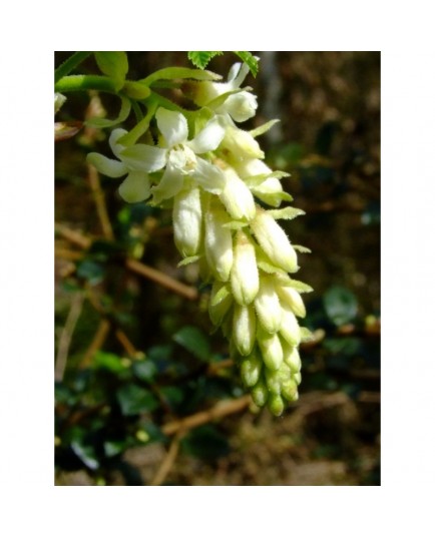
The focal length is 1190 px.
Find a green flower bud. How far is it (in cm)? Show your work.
Location: (219, 242)
Edge pixels: (214, 204), (223, 281)
Size in pixels = √((223 - 214)² + (281 - 204)²) = 78 px
True size ≈ 1.2 cm
Depth = focal length × true size / size in pixels = 1190 × 1.2 / 78 = 18.3 cm
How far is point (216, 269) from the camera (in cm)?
17.8
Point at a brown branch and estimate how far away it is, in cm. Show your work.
Location: (134, 265)
Edge pixels: (55, 227), (197, 296)
Size in pixels = √((197 - 55)² + (296 - 227)²) = 158 px
True size ≈ 4.0 cm
Depth = focal length × true size / size in pixels = 1190 × 4.0 / 158 = 30.1 cm
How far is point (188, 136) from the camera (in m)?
0.182
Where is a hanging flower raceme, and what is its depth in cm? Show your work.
Location: (227, 226)
Edge pixels: (187, 85), (290, 401)
Size in pixels = √((290 - 187)² + (401 - 85)²) = 332 px
True size ≈ 5.1 cm
Depth = focal length × true size / size in pixels = 1190 × 5.1 / 332 = 18.3 cm
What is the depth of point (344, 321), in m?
0.270
